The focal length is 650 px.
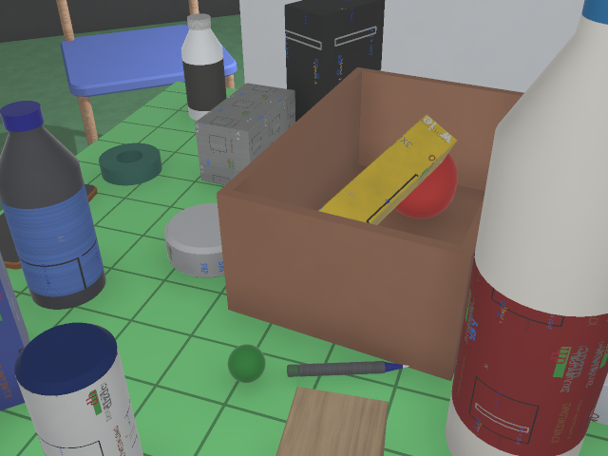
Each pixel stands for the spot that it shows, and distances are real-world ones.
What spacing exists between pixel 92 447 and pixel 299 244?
21.1cm

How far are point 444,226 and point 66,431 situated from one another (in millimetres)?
441

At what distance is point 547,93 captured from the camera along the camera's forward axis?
0.305 metres

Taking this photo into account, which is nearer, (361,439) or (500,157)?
(500,157)

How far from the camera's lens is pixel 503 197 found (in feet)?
1.078

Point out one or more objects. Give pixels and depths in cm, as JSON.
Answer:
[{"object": "box", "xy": [241, 129], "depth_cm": 70.7}, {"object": "bottle", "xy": [47, 212], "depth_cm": 52.5}, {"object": "ball", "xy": [246, 363], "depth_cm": 48.8}]

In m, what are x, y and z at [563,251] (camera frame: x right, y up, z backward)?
(0.126, -0.011, -0.316)

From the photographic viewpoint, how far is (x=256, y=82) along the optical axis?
1299 millimetres

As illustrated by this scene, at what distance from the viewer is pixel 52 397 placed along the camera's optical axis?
0.330m

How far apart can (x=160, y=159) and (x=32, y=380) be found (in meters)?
0.477

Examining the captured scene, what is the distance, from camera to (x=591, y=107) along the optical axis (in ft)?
0.954

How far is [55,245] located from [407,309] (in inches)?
11.53

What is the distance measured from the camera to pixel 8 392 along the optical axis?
479 mm

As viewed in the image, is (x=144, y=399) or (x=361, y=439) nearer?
(x=361, y=439)

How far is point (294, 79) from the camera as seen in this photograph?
799mm

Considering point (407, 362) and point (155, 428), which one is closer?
point (155, 428)

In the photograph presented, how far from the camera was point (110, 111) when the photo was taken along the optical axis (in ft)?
8.601

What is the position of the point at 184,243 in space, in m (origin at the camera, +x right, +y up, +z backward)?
(-0.110, -0.014, -0.600)
